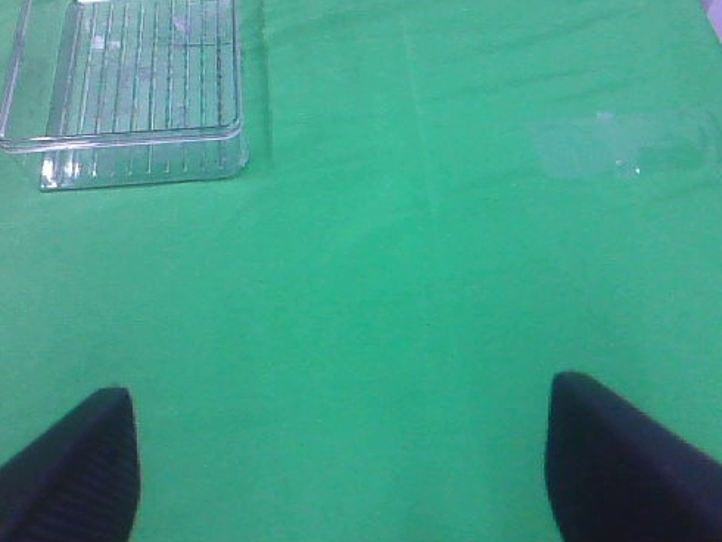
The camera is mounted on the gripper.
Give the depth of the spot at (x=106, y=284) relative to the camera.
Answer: About 39.9 centimeters.
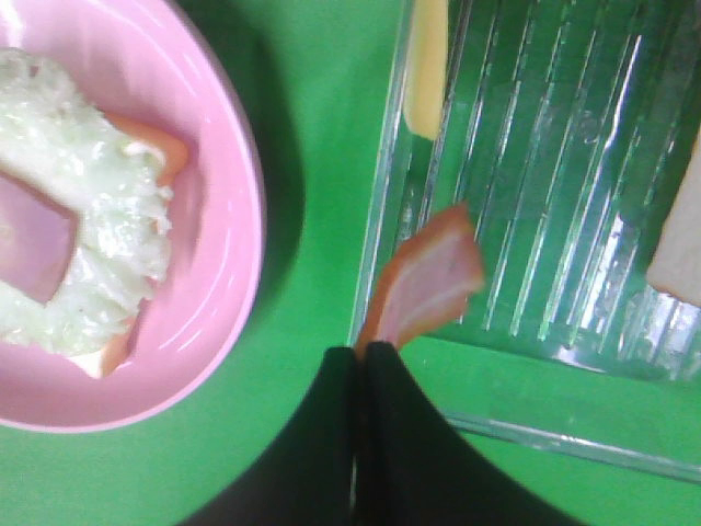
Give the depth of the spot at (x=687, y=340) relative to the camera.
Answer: About 21.3 centimeters.
